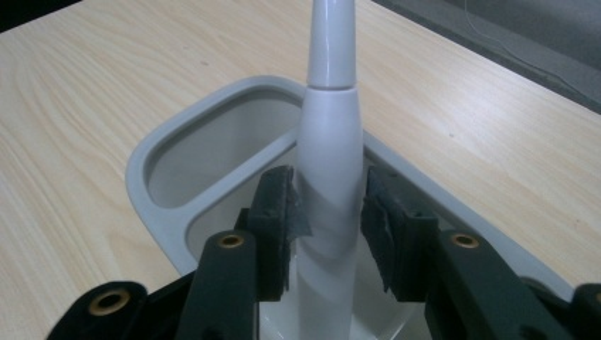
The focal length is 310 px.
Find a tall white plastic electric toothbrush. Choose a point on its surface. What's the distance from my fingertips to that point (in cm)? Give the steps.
Where the fingertips would meet: at (324, 187), depth ≈ 11.2 cm
Tall white plastic electric toothbrush: at (330, 131), depth ≈ 8.6 cm
Ahead = object depth − fingertip depth = 8.6 − 11.2 = -2.6 cm
Right of the fingertips ≈ 0.0 cm
Down from the fingertips ≈ -1.7 cm
Straight-line distance = √(ahead² + right² + down²) = √((-2.6)² + 0.0² + (-1.7)²) = 3.1 cm
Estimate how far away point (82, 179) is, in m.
0.23
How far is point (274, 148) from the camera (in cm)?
9.2
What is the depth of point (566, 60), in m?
1.35
